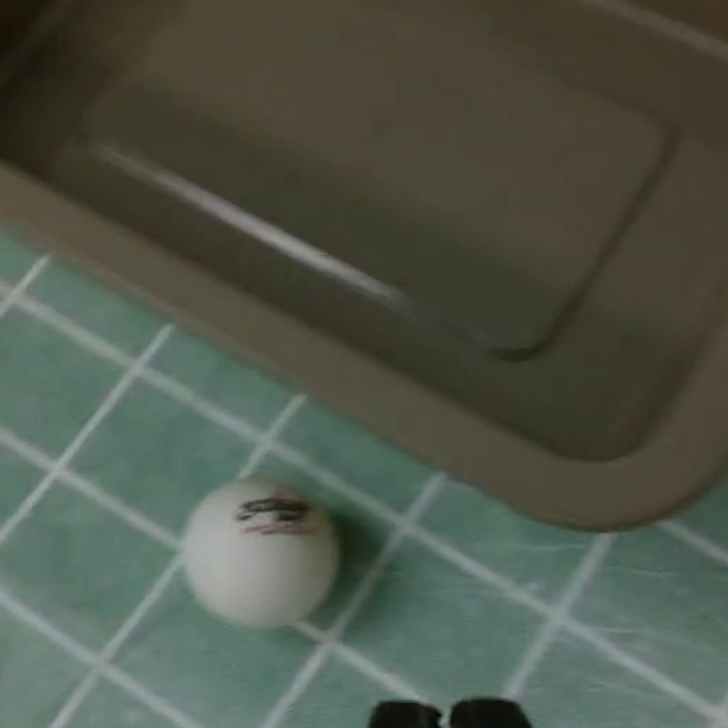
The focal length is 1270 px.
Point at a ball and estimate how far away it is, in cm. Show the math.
Position in the image: (258, 545)
Edges: (185, 530), (334, 579)
Size in pixels = √((334 - 185)² + (579 - 530)²) = 157 px
Real size ≈ 3.3 cm
Distance from the camera = focal length × real size / size in pixels = 1270 × 3.3 / 157 = 26.7 cm
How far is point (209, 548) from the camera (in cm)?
25.7
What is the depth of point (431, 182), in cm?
31.0
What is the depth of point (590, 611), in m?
0.28
